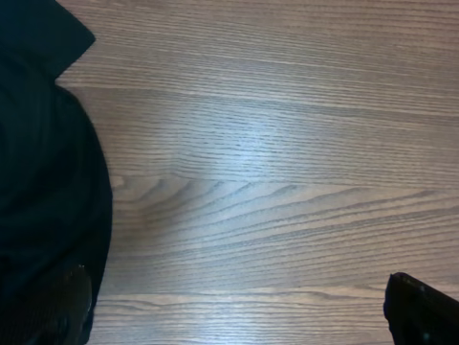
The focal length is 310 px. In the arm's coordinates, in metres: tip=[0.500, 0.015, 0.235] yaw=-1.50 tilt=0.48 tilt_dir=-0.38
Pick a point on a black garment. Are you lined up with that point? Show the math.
Black garment: at (23, 191)
Spot straight below the gripper: (189, 198)
Error right in the image ≈ -0.154 m
Error up in the image ≈ 0.011 m
Image right, in the arm's axes = (cos(yaw), sin(yaw)) = (cos(-1.50), sin(-1.50)) = (0.071, -0.997)
Image up, in the arm's axes = (-sin(yaw), cos(yaw)) = (0.997, 0.071)
Move = error right · image right + error up · image up = -0.154 · (0.071, -0.997) + 0.011 · (0.997, 0.071) = (0.000, 0.154) m
Goal = tip + move = (0.500, 0.015) + (0.000, 0.154) = (0.500, 0.169) m
Distance to move = √(0.000² + 0.154²) = 0.154 m
Lined up (within 0.02 m)? 0.154 ≥ 0.02, so no
